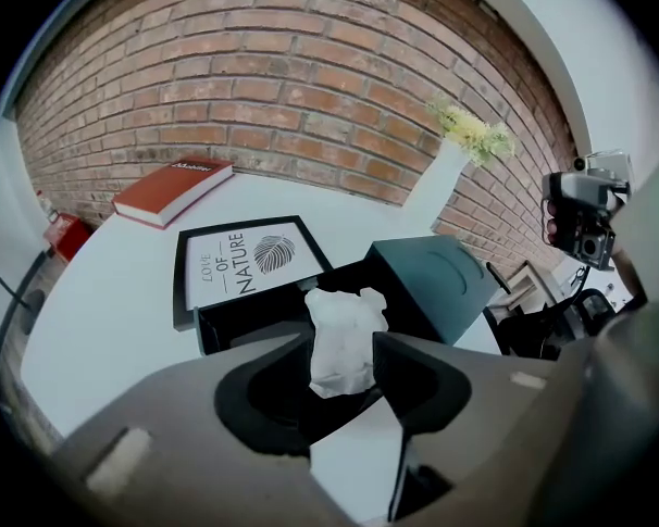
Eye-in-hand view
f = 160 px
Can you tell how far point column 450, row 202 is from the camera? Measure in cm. 47.6 centimeters
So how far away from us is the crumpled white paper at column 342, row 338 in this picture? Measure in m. 0.160 meters
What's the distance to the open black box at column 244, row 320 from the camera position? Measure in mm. 159 millimeters
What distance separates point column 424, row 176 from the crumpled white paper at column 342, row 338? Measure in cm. 38.1 centimeters
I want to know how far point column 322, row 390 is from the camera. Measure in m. 0.124 meters
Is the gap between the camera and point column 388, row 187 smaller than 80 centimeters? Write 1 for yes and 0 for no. 1
